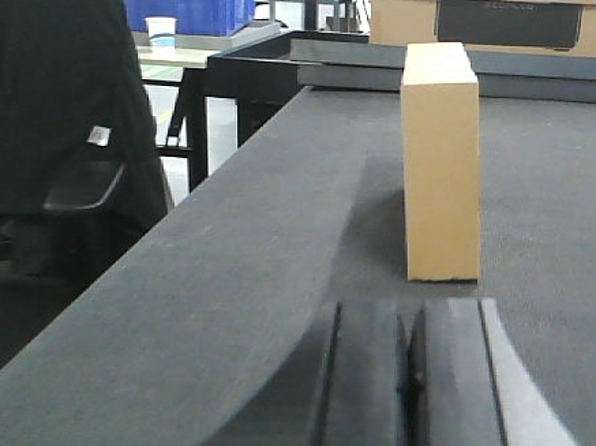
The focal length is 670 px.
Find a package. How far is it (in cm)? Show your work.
Pixel: (439, 161)
Edges: (404, 163), (479, 160)
Size in pixels = sqrt((479 - 404)**2 + (163 - 160)**2) = 75 px
Actual size ~ 5.4 cm
Depth = focal length * actual size / size in pixels = 670 * 5.4 / 75 = 48.2 cm
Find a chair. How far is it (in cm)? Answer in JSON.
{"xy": [56, 127], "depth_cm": 108.0}
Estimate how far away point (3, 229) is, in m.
1.091
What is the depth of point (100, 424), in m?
0.341
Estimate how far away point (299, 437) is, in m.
0.077
